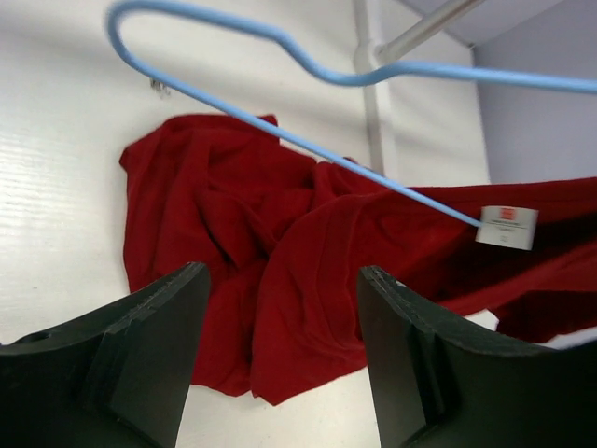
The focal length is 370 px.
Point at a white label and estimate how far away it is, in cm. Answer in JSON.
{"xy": [508, 226], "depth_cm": 18.8}
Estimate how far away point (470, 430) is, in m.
0.061
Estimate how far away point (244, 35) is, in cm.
38.4
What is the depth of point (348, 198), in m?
0.206
